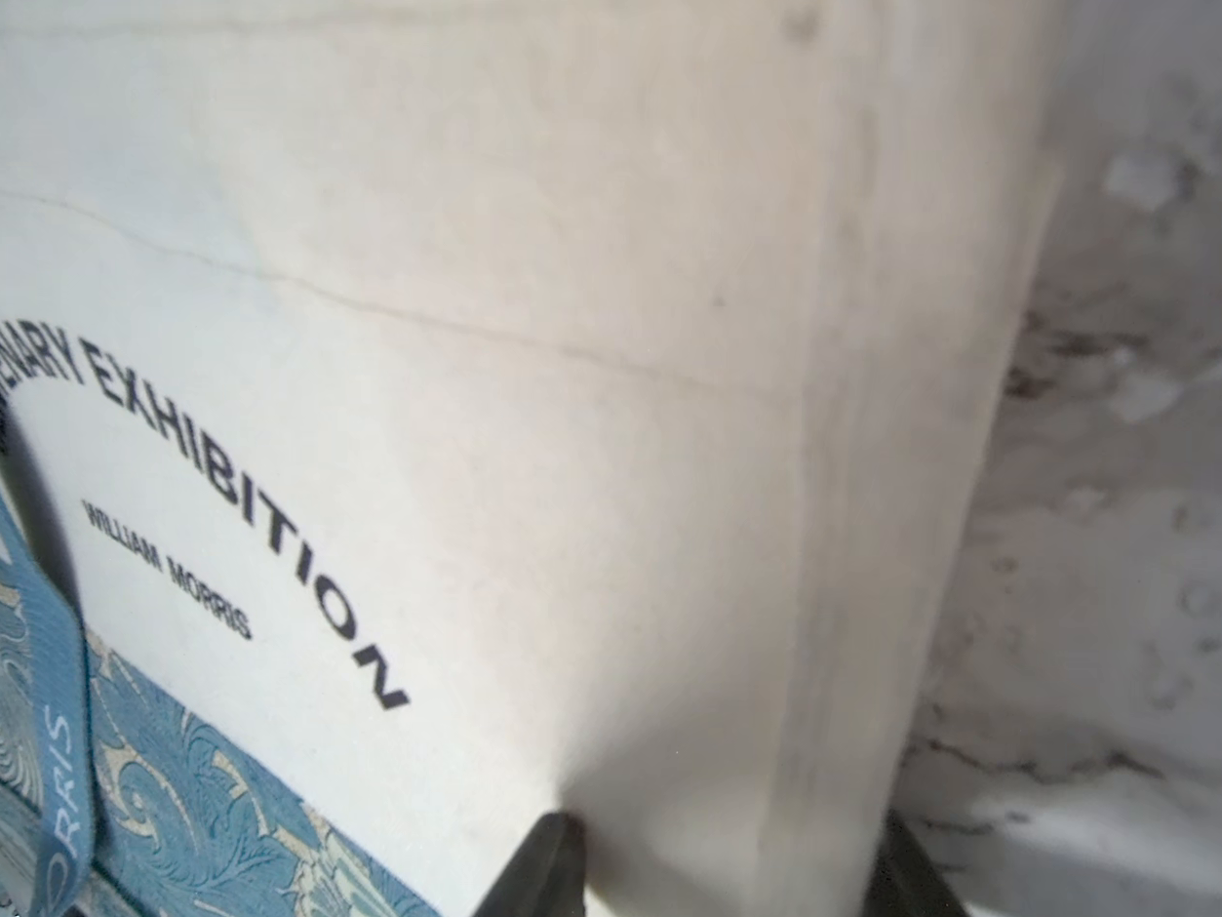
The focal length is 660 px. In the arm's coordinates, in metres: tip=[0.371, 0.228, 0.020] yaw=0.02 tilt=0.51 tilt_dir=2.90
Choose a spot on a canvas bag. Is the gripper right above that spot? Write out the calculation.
Canvas bag: pixel (474, 252)
Where the gripper would land: (742, 787)
Offset right in the picture ≈ -0.015 m
Offset up in the picture ≈ 0.077 m
Picture right, in the arm's axes = (cos(yaw), sin(yaw)) = (cos(0.02), sin(0.02)) = (1.000, 0.020)
Picture up, in the arm's axes = (-sin(yaw), cos(yaw)) = (-0.020, 1.000)
Move = offset right · picture right + offset up · picture up = -0.015 · (1.000, 0.020) + 0.077 · (-0.020, 1.000) = (-0.017, 0.077) m
Target = tip + move = (0.371, 0.228) + (-0.017, 0.077) = (0.354, 0.305) m
Distance to move = √((-0.017)² + 0.077²) = 0.079 m
Lined up (within 0.02 m)? 0.079 ≥ 0.02, so no
